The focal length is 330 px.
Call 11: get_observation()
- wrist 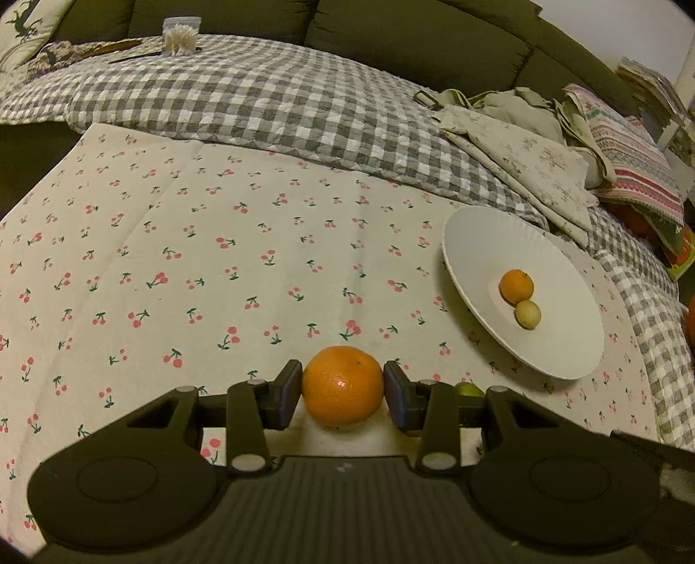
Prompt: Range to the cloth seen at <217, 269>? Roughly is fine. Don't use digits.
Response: Twenty-four centimetres

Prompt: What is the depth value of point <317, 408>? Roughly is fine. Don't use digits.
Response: Fourteen centimetres

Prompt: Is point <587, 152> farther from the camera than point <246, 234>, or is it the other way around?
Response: Point <587, 152>

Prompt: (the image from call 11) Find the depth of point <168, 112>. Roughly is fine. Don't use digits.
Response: Thirty-two centimetres

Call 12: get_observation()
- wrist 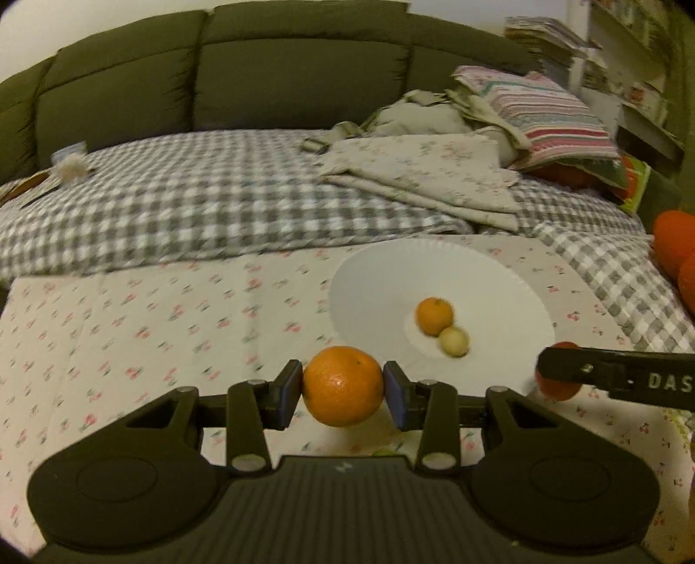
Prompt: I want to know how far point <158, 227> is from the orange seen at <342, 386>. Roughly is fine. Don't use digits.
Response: Thirty-four centimetres

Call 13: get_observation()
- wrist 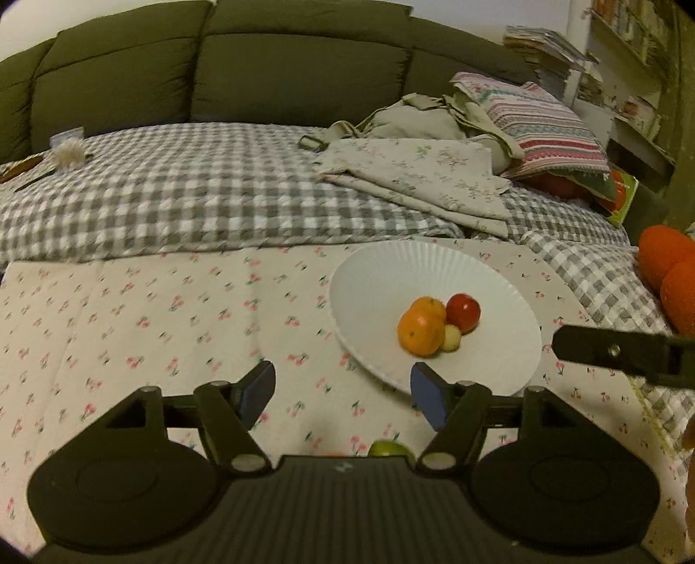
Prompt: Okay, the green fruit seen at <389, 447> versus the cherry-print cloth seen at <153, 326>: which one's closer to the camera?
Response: The green fruit

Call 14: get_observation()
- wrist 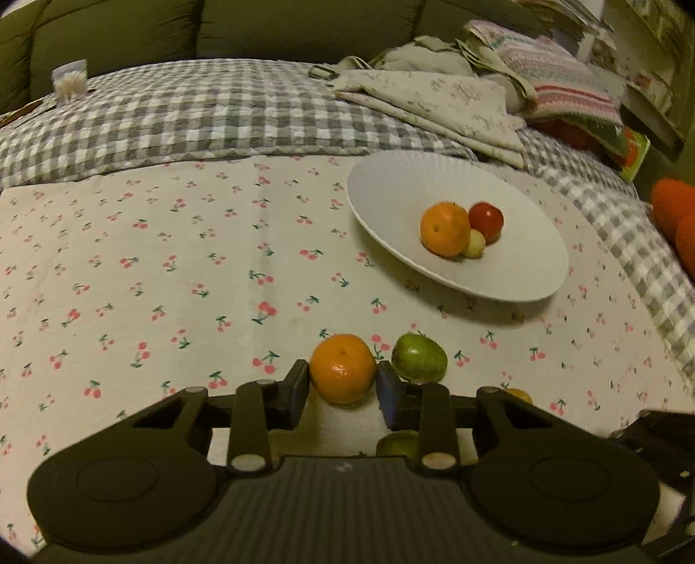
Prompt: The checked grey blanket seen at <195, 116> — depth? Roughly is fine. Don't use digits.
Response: Thirty-one centimetres

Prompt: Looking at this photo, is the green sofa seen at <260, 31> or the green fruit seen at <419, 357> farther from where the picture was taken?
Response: The green sofa

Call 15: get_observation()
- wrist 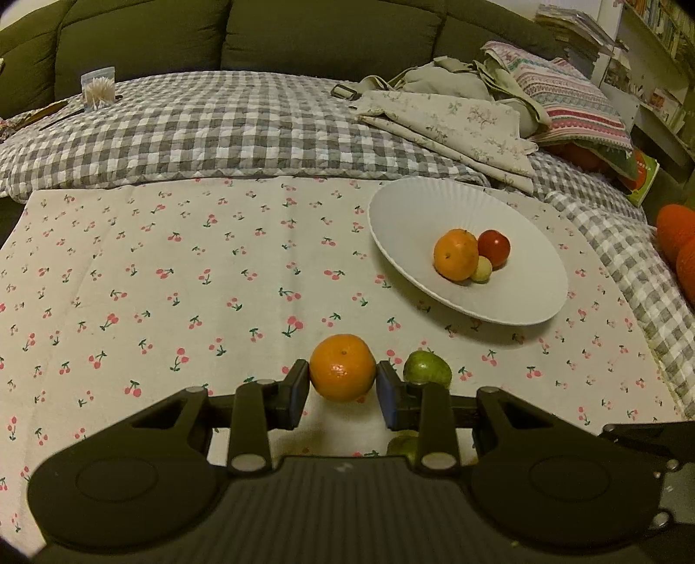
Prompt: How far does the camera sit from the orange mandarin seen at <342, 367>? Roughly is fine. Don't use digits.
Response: Fourteen centimetres

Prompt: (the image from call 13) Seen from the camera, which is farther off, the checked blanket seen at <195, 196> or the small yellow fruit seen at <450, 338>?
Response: The checked blanket

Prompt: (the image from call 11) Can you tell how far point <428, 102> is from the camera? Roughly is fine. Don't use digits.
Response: Fifty-three centimetres

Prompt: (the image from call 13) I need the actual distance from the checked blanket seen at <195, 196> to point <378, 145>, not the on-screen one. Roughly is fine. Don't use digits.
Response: Thirty-six centimetres

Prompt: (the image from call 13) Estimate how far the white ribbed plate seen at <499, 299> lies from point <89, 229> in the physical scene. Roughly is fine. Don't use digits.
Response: Fifty-one centimetres

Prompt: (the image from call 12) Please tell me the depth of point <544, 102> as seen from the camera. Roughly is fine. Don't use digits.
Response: Fifty-one centimetres

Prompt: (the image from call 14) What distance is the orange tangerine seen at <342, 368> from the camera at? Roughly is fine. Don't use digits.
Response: Fourteen centimetres

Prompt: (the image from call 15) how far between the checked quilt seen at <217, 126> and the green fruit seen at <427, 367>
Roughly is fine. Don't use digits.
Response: Thirty-seven centimetres

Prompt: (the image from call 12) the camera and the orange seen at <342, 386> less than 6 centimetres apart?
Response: No

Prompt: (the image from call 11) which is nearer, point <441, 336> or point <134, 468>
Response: Point <134, 468>

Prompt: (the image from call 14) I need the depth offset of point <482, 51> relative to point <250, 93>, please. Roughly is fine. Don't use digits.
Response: Nineteen centimetres

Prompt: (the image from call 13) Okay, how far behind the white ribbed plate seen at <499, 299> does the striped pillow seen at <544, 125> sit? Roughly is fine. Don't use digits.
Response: Twenty-one centimetres

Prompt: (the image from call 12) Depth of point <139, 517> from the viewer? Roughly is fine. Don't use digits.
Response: Four centimetres

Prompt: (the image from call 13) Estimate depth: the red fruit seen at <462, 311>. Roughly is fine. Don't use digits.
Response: Thirty centimetres

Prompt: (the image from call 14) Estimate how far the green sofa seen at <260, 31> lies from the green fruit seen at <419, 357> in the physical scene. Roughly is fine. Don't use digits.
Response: Eighty-five centimetres

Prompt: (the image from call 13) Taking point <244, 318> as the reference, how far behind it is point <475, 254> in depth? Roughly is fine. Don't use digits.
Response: Eleven centimetres

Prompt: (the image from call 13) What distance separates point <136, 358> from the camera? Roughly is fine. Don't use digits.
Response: Twenty-four centimetres

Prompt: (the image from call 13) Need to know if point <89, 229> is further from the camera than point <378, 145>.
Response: No

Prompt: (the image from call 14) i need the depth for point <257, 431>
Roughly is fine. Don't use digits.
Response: Seven centimetres

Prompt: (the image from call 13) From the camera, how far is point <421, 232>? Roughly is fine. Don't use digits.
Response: Forty-two centimetres

